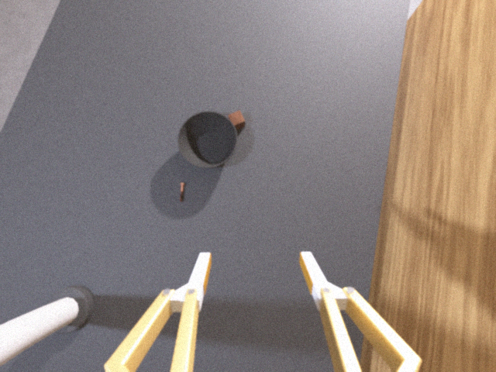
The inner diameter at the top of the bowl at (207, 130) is 5 inches.
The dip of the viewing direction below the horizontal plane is 80°.
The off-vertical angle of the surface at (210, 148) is 90°.
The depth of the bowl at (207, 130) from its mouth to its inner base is 2 inches.
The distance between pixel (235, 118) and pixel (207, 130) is 3 inches.
